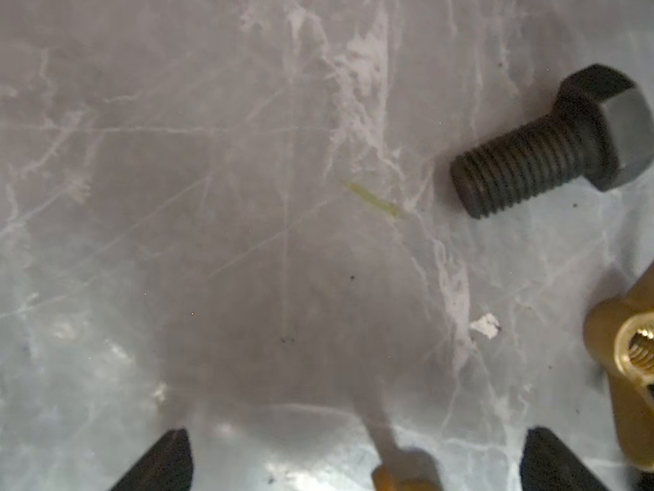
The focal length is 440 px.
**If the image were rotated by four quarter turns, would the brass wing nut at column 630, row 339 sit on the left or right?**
right

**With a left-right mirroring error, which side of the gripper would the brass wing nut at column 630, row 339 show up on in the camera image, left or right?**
left

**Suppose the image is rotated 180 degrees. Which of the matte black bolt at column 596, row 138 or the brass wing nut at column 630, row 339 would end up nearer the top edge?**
the brass wing nut

